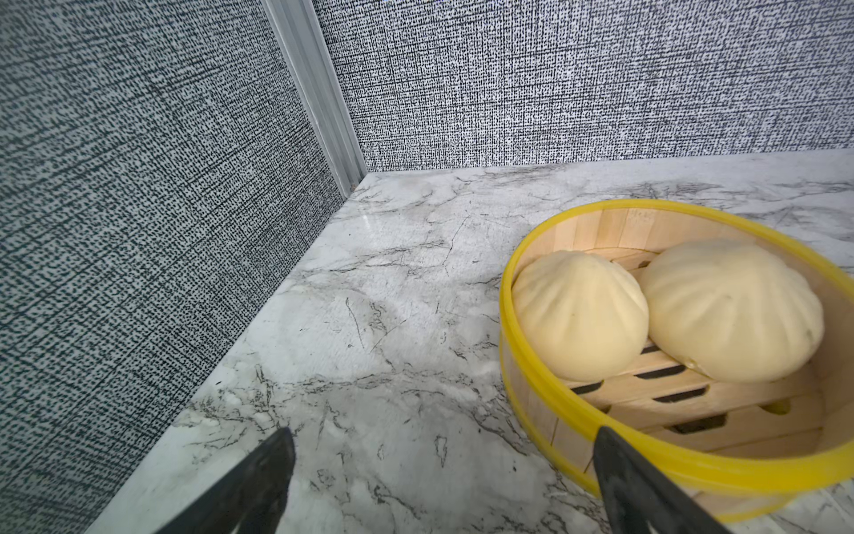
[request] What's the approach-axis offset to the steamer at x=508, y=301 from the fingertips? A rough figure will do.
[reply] approx. 0.07 m
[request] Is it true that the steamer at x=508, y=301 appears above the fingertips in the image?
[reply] yes
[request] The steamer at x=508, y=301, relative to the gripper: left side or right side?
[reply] right
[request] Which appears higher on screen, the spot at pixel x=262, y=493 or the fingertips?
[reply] the fingertips
